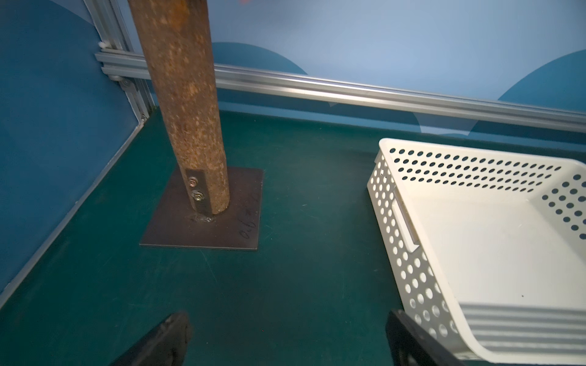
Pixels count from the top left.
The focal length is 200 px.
**Question:** Suppose you drive the end effector forward by 7 cm. Would you still come up short of the basket at <406, 253>?
**Answer:** yes

**Question:** If the hand keeps moving straight where it points, how far until the fingertips are level with the base plate at <228, 228> in centimetres? Tell me briefly.
**Answer:** Around 15.6 cm to go.

**Question:** Would you say the basket at <406, 253> is left or right of the gripper? Tell me briefly.
**Answer:** Hmm, right.

**Question:** How much lateral travel brings the tool tip in line with the base plate at <228, 228> in centimetres? Tell me briefly.
**Answer:** Should be 7.8 cm left.

